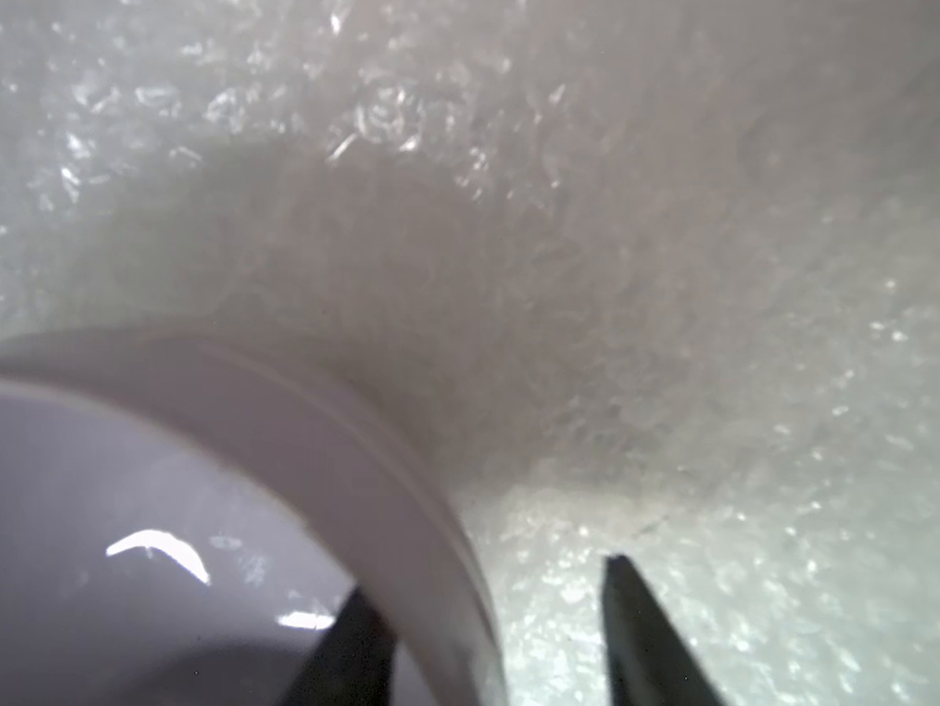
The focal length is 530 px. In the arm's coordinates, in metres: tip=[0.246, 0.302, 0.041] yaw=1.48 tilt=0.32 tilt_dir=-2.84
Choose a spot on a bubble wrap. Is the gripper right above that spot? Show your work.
Bubble wrap: at (721, 147)
Where the gripper would land: (518, 489)
Gap right in the picture ≈ 0.042 m
Gap up in the picture ≈ 0.073 m
Picture right, in the arm's axes = (cos(yaw), sin(yaw)) = (cos(1.48), sin(1.48)) = (0.091, 0.996)
Picture up, in the arm's axes = (-sin(yaw), cos(yaw)) = (-0.996, 0.091)
Move = gap right × picture right + gap up × picture up = 0.042 × (0.091, 0.996) + 0.073 × (-0.996, 0.091) = (-0.069, 0.048) m
New position = tip + move = (0.246, 0.302) + (-0.069, 0.048) = (0.177, 0.350) m
Distance to move = √((-0.069)² + 0.048²) = 0.084 m
Lined up (within 0.02 m)? 0.084 ≥ 0.02, so no
